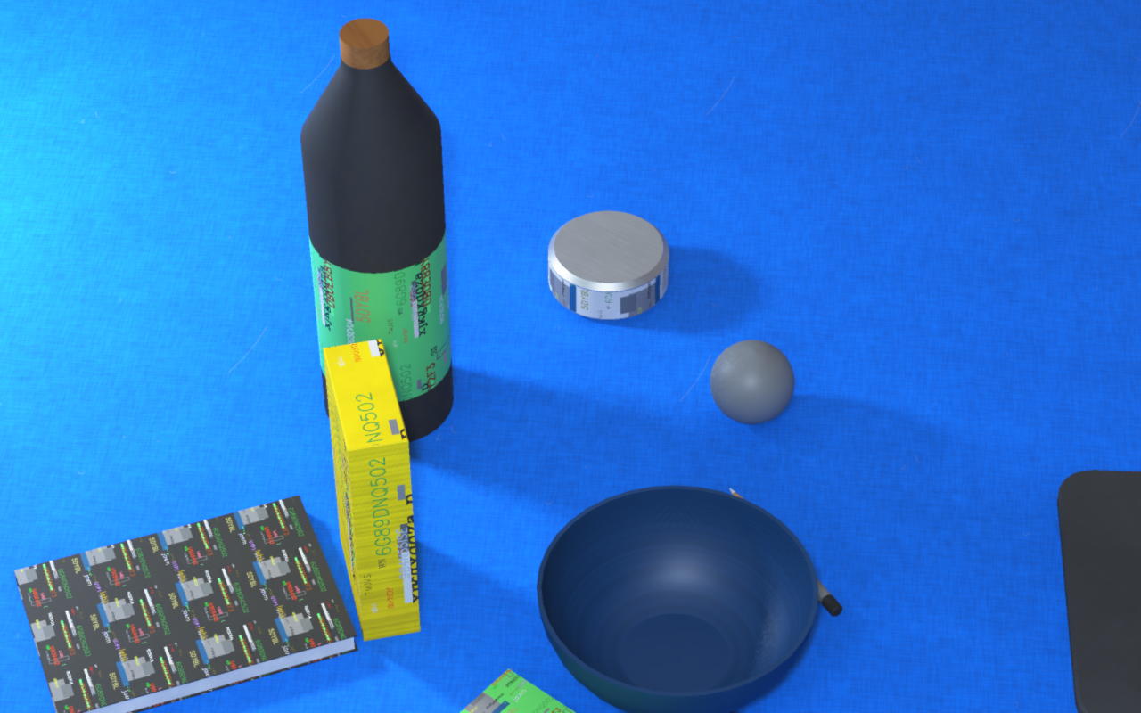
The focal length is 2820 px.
1. How far does the ball at (751, 381) lie from the point of view of this shot?
1.86 metres
2. Please tell me the depth of the spot at (308, 637) as seen from the camera.
1.75 metres
3. Which is farther away in this picture, the box at (373, 488) or the can at (608, 265)?
the can
4. How far off is the book at (185, 610) from whoever took this picture?
1.76 metres
